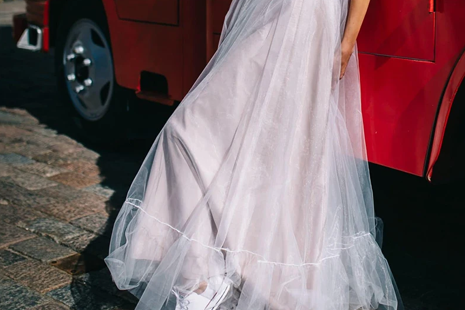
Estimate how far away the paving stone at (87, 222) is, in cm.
327.3
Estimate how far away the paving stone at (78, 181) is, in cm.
387.5
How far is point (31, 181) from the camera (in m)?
3.85
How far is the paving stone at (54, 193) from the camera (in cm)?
366.6
